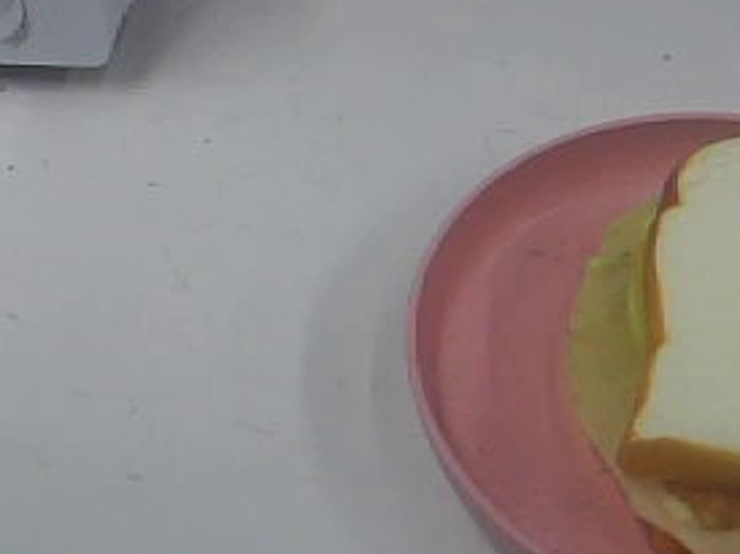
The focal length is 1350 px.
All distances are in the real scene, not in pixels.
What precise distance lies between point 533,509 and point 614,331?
0.205ft

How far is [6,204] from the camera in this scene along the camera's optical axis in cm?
50.1

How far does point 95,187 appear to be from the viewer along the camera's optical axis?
19.99 inches

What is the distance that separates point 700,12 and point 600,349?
21.7 cm

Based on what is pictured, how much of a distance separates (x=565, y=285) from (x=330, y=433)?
10.1 cm

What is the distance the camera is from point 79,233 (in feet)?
1.61

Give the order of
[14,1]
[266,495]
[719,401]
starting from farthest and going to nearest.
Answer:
1. [14,1]
2. [266,495]
3. [719,401]

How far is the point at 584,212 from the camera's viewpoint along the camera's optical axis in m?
0.49

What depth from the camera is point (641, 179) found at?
0.49m

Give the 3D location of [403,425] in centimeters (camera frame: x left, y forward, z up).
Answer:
(-1.1, 43.5, -4.8)

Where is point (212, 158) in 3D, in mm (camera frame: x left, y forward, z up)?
(61, 519, 46)

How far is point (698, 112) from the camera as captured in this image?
1.596ft

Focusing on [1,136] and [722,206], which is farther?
[1,136]

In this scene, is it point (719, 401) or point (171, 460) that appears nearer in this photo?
point (719, 401)

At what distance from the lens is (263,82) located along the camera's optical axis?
548 mm

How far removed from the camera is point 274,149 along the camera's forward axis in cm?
52.1

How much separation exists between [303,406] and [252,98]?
155 mm

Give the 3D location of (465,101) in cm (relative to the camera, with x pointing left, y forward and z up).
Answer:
(-3.8, 54.1, 7.0)

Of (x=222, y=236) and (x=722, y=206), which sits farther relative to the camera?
(x=222, y=236)

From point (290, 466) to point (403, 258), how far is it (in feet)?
0.32

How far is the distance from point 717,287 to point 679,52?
0.19 metres

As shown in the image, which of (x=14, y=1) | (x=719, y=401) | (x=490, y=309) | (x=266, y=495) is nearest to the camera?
(x=719, y=401)

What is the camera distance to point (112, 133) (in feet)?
1.73
